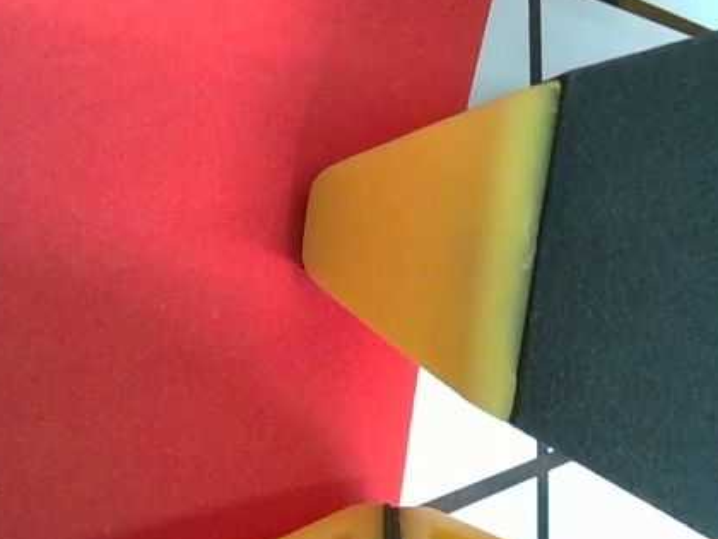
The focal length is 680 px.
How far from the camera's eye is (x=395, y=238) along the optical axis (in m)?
0.081

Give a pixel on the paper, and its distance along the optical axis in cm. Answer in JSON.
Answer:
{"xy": [96, 223], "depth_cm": 8.0}

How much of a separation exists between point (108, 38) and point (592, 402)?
68mm

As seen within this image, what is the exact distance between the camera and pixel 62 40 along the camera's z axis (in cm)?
7.8

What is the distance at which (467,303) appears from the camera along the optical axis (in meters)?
0.071

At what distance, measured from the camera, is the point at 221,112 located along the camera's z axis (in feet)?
0.296

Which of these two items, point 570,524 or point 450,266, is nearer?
point 450,266

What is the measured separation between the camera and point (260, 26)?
94mm

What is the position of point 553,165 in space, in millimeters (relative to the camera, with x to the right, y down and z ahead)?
(19, -10, 67)

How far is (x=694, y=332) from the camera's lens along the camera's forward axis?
64 mm

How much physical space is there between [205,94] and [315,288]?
31 millimetres

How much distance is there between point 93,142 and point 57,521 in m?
0.044

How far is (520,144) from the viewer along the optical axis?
0.068 m

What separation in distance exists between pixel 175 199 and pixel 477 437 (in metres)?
0.071

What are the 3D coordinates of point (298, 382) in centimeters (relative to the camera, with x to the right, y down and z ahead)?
(-0.9, 1.6, 9.8)

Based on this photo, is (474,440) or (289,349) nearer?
(289,349)

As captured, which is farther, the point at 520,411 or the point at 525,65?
the point at 525,65

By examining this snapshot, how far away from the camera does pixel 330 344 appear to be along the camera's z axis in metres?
0.102
